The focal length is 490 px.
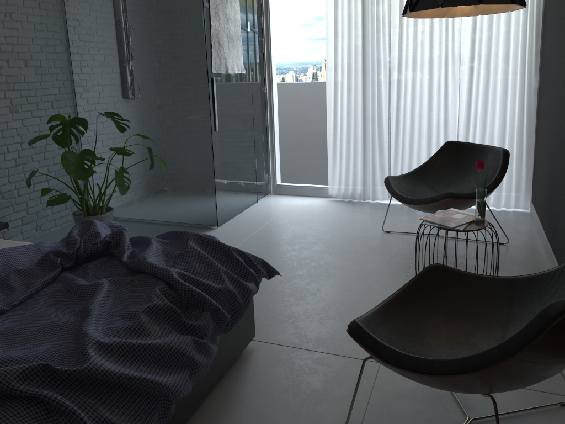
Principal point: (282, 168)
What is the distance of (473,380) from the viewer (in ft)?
4.44

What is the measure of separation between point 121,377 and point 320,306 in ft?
5.14

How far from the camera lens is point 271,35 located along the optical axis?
16.2 ft

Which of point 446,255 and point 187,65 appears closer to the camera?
point 446,255

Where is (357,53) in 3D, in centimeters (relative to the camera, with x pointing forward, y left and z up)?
(457, -70, 108)

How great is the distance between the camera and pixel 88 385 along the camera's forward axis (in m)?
1.32

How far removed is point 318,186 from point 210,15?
6.75 feet

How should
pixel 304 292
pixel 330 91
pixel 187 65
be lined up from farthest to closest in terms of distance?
1. pixel 330 91
2. pixel 187 65
3. pixel 304 292

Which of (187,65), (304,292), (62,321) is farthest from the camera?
(187,65)

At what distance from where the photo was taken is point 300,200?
196 inches

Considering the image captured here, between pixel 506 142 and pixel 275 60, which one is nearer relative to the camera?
pixel 506 142

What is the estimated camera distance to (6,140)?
3.82 meters

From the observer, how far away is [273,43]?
4.98 metres

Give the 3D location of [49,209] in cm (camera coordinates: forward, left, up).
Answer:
(424, 203, -36)

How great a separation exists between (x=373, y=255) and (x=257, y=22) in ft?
8.56

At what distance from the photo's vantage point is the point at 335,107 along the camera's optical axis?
15.4 ft

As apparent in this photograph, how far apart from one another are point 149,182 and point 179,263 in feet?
8.46

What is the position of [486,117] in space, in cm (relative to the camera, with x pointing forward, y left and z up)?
(427, -179, 45)

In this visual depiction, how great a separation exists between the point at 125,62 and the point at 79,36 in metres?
0.53

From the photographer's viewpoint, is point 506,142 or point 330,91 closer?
point 506,142

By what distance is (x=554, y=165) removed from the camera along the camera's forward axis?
3.21m

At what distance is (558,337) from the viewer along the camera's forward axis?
1.25 metres

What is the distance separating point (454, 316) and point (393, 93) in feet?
9.61
